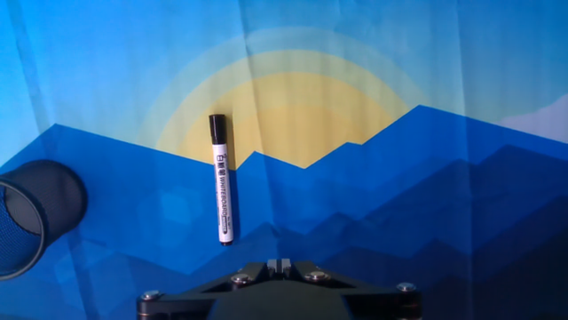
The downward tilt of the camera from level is 79°.
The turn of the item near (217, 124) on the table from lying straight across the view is 87°.
